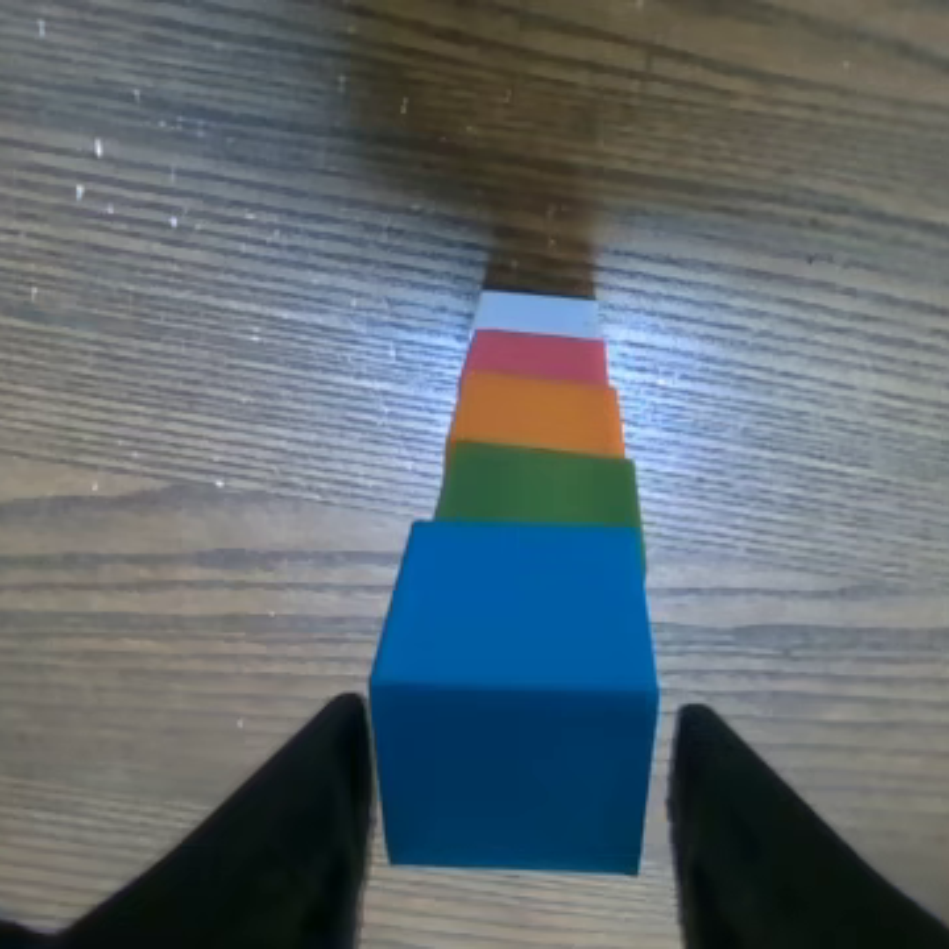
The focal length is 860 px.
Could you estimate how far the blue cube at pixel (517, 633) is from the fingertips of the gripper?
0.02 metres
